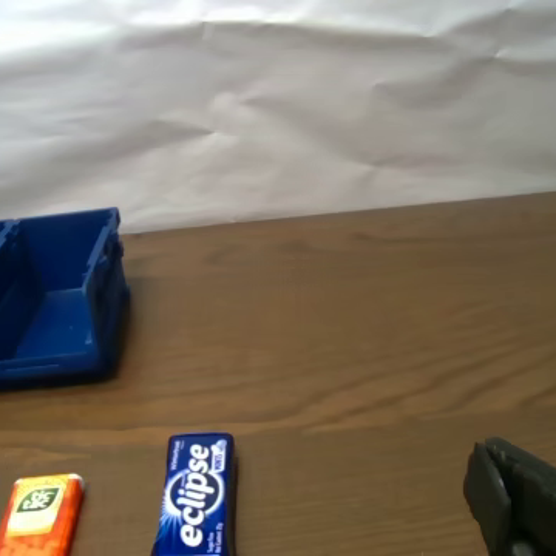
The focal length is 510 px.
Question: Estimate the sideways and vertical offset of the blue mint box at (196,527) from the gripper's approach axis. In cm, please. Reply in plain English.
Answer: Shift 2 cm left and 15 cm down.

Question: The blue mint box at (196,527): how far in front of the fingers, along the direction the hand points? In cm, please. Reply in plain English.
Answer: Close to 9 cm.

